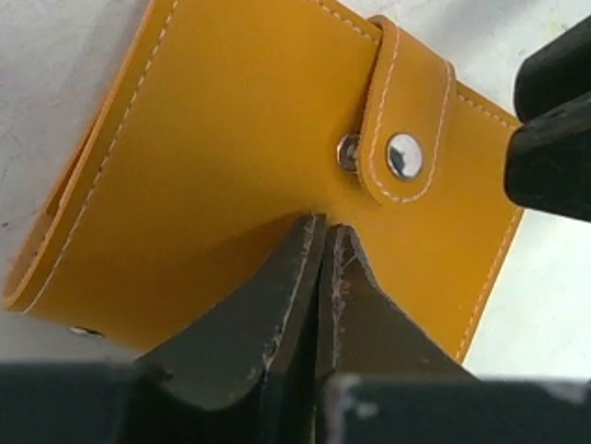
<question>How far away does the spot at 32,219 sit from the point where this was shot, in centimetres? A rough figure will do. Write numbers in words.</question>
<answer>Fourteen centimetres</answer>
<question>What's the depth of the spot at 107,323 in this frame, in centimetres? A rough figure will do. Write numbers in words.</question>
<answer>Thirteen centimetres</answer>
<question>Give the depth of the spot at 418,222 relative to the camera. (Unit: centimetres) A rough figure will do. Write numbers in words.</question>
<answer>Sixteen centimetres</answer>
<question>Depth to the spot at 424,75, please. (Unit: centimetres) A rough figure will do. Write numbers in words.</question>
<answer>Fifteen centimetres</answer>
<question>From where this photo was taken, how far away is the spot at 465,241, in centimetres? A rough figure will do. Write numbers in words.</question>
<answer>Seventeen centimetres</answer>
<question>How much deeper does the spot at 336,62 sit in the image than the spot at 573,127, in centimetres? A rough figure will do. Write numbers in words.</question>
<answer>Four centimetres</answer>
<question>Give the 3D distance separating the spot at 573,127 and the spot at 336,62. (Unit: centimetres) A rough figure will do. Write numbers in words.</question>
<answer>Six centimetres</answer>
